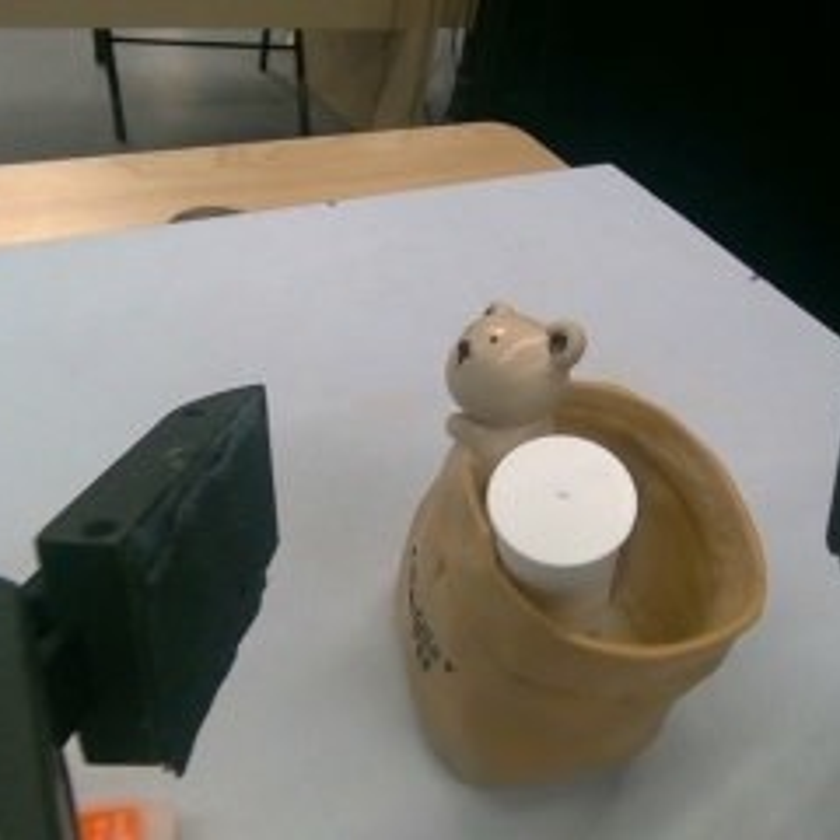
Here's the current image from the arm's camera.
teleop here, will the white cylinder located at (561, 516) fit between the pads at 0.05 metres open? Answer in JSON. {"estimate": true}
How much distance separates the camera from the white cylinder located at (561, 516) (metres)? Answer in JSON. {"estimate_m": 0.136}
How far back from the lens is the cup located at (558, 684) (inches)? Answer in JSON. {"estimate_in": 5.9}
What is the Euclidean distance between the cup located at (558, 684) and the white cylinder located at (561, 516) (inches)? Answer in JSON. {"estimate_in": 1.5}
